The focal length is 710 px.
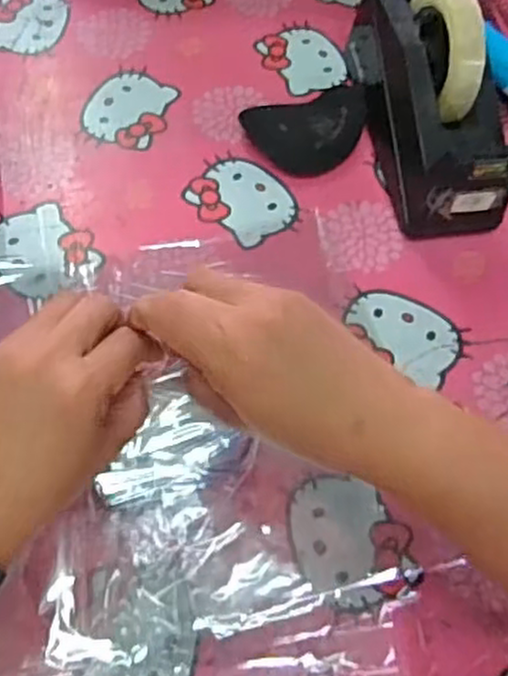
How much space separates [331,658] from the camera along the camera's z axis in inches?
17.86

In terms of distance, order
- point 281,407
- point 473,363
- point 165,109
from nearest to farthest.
point 281,407
point 473,363
point 165,109

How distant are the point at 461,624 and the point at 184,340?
0.924 feet

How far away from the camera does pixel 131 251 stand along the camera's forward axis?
53.6 centimetres

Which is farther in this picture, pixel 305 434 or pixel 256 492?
pixel 256 492

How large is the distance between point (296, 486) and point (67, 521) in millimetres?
149

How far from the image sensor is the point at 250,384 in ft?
0.999

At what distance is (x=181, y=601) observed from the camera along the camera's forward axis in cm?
45.7

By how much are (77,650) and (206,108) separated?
0.417 meters

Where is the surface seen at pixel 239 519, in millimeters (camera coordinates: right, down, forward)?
(-11, 115, 480)

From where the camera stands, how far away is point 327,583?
1.542 feet

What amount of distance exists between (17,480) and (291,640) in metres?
0.236

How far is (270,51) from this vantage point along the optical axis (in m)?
0.632

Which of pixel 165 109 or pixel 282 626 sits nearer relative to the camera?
pixel 282 626

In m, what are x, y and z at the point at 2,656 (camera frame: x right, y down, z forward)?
(-0.149, 0.185, 0.434)

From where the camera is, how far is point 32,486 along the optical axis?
29.1 centimetres

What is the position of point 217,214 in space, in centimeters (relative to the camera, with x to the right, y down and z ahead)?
(-2.9, -9.8, 55.8)

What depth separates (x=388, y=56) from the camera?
54.7 cm

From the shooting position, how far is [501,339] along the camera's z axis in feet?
1.798

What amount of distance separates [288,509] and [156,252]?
0.678 feet

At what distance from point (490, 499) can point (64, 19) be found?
21.28 inches

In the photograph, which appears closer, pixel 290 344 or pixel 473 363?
pixel 290 344

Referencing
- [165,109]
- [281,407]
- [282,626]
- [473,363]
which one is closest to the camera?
[281,407]
